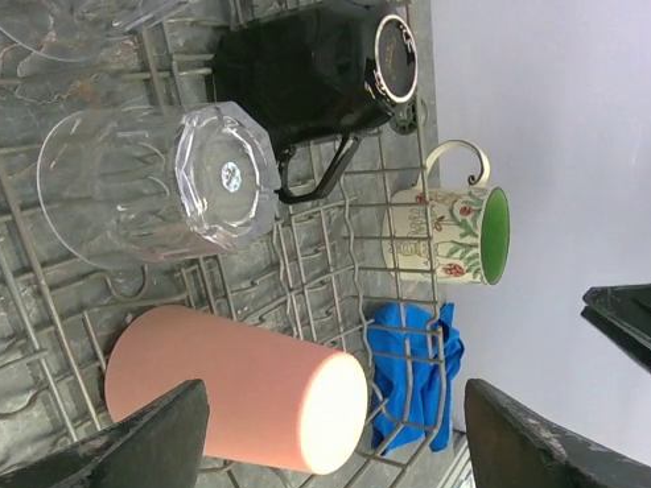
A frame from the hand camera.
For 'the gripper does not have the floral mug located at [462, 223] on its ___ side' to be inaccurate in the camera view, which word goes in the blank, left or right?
right
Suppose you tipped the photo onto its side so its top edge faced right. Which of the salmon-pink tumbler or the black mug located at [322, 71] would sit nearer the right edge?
the black mug
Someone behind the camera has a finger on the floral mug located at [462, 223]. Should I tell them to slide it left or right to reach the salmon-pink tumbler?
left
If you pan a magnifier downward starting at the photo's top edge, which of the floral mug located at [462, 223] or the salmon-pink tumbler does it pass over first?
the floral mug
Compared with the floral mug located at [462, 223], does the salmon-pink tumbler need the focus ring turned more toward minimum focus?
yes
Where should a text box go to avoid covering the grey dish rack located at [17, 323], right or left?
right
